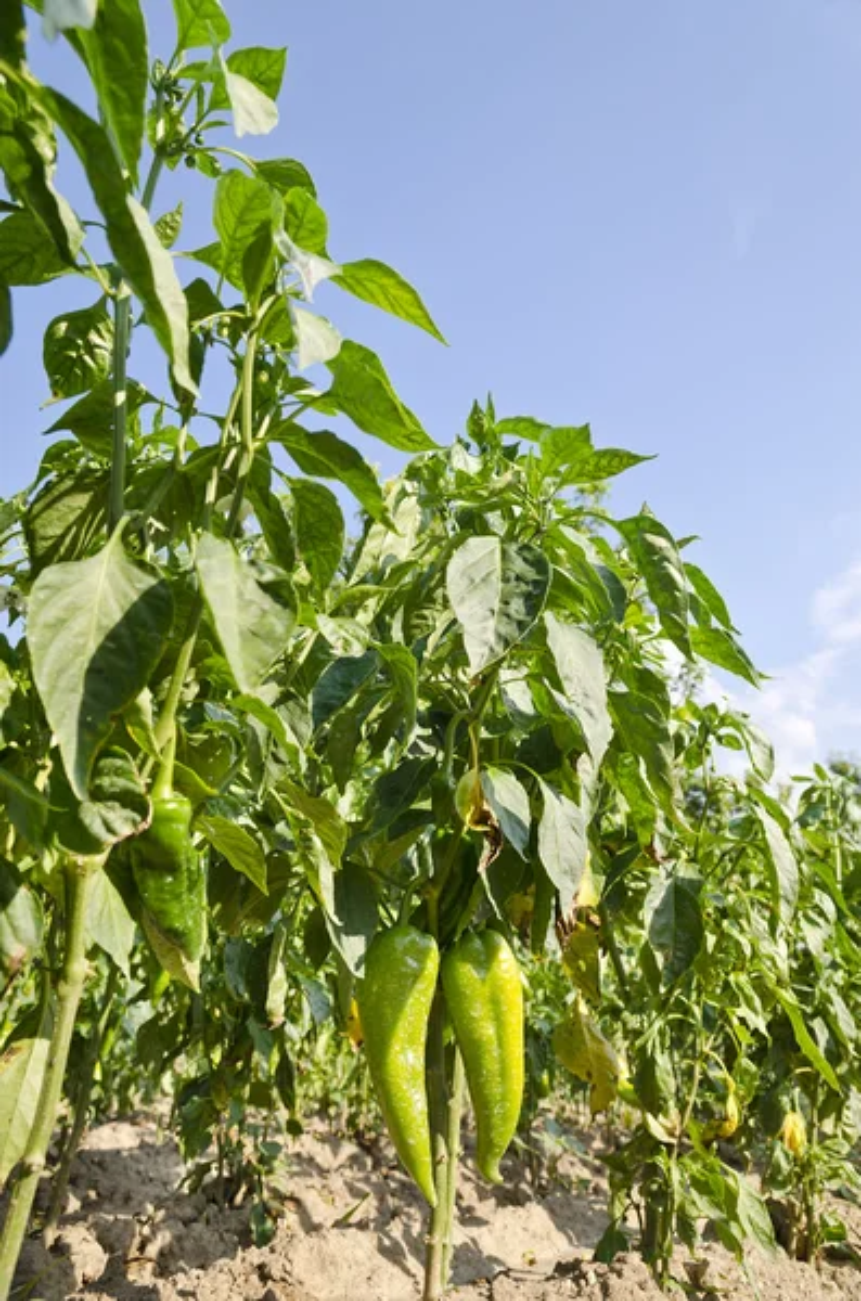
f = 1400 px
Prompt: Measure the unripe green chili pepper at (402,1039) to the leaf with yellow spot at (588,1057), straight line. Report lengths in meters.
Response: 0.285

Prompt: depth from camera for the leaf with yellow spot at (588,1057)
Report lengths in meters.
Response: 0.874

Prompt: Depth estimate for the green leaf at (129,235), please. Report lengths in meters.
Response: 0.472

